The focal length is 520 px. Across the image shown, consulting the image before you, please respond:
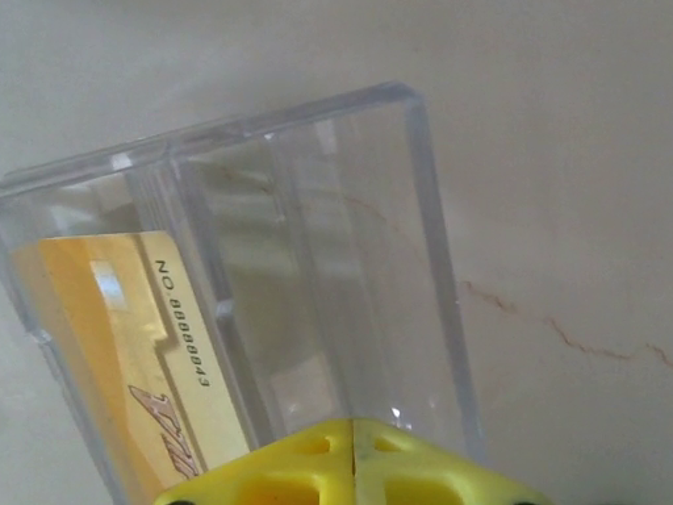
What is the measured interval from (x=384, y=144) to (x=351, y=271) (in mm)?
34

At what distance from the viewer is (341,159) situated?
128mm

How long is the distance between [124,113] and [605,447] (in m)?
0.170

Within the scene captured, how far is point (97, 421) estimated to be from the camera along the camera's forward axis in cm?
13.7

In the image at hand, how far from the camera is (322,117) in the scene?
0.125 meters

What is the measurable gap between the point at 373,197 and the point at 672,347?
106 millimetres

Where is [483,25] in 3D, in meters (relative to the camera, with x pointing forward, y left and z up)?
(0.125, -0.036, 0.055)

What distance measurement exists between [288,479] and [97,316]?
5.6 centimetres

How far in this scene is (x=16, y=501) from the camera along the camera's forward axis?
14.0 cm

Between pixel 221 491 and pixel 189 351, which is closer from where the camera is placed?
pixel 221 491

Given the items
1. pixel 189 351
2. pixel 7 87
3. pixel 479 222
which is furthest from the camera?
pixel 479 222

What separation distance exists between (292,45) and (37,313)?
3.55 inches

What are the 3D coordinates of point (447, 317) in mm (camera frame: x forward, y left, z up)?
(143, -31, -18)

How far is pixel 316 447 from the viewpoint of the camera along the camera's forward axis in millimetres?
80

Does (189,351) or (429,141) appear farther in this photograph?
(429,141)

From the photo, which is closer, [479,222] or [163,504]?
[163,504]

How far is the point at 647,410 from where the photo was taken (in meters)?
0.160

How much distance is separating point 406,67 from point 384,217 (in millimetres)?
37

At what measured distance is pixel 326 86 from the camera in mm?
123

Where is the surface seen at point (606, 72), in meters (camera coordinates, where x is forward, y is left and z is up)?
(0.132, -0.070, 0.046)

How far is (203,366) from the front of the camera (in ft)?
0.306

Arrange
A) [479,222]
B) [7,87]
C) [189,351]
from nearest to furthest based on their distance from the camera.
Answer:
1. [189,351]
2. [7,87]
3. [479,222]

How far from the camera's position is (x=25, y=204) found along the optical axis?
0.121 metres
